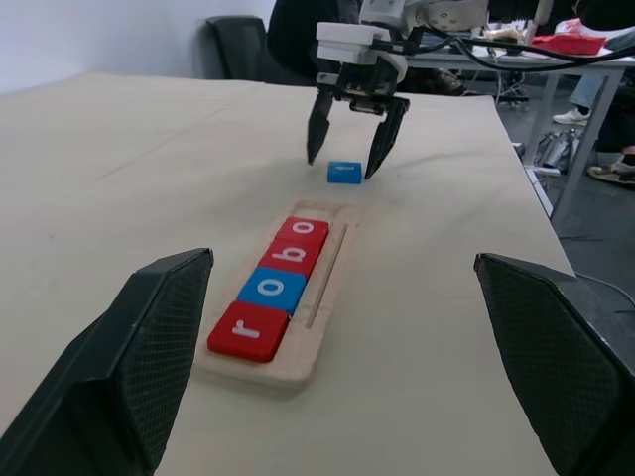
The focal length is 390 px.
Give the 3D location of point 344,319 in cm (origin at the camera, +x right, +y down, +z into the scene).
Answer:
(1.6, 4.4, 21.8)

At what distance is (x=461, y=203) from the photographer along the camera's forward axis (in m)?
0.342

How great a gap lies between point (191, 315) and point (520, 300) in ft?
0.233

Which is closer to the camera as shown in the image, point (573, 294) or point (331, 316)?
point (573, 294)

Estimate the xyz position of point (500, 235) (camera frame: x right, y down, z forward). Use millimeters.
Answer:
(141, -4, 298)

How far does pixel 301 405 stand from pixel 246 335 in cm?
4.4

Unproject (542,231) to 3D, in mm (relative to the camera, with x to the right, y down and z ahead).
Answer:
(178, -7, 306)

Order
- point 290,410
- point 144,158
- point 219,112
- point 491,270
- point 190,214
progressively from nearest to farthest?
1. point 491,270
2. point 290,410
3. point 190,214
4. point 144,158
5. point 219,112

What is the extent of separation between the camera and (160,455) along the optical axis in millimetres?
71

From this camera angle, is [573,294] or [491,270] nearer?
[573,294]

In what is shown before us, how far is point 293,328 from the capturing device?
20.6 cm

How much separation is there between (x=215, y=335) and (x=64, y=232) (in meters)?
0.180

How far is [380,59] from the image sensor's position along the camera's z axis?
1.087 feet

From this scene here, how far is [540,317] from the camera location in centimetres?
7.4

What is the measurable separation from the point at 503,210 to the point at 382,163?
0.444 ft

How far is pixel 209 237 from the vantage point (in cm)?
28.9

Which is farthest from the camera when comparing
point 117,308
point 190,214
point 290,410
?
point 190,214

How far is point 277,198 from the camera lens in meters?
0.344

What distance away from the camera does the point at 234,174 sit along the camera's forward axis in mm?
390

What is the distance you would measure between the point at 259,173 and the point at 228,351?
238mm

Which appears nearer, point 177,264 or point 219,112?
point 177,264

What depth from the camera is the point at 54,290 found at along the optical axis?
238mm

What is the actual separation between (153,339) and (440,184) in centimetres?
34.6
